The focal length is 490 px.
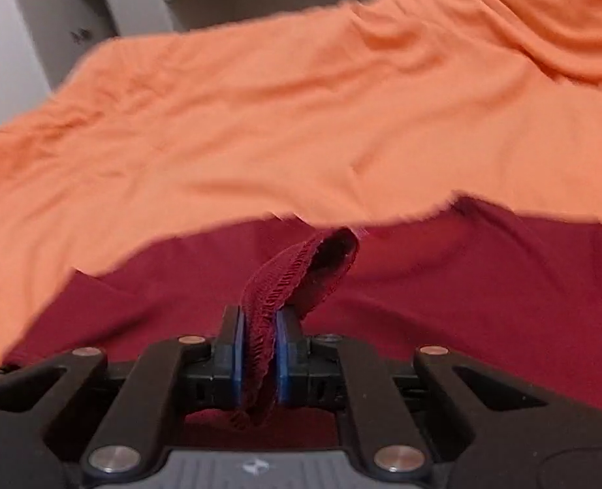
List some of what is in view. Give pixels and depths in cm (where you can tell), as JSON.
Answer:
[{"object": "ribbed sleeve cuff", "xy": [305, 265]}, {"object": "dark red sweater", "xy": [547, 311], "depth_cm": 24.9}, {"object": "orange bed cover", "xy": [318, 141], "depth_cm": 55.8}]

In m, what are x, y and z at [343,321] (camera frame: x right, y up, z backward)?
(0.024, -0.044, -0.271)

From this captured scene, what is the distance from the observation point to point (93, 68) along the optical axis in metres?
1.13

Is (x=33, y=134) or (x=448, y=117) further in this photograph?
(x=33, y=134)

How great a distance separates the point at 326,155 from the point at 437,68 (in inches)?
9.93

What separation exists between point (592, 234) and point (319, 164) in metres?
0.29

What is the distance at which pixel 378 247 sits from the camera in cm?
35.4

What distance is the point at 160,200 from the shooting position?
1.838 feet

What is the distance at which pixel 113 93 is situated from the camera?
1.09 m

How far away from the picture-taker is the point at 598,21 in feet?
1.66

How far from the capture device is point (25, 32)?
1656 millimetres

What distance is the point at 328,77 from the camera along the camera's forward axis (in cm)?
71.8

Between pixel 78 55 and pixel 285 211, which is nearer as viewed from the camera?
pixel 285 211

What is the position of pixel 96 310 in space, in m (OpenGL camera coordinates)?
(-0.170, -0.058, -0.379)

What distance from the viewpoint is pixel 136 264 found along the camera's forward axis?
16.88 inches

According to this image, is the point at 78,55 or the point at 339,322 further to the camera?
the point at 78,55

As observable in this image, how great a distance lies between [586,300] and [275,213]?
0.29 m

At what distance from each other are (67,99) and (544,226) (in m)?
1.10
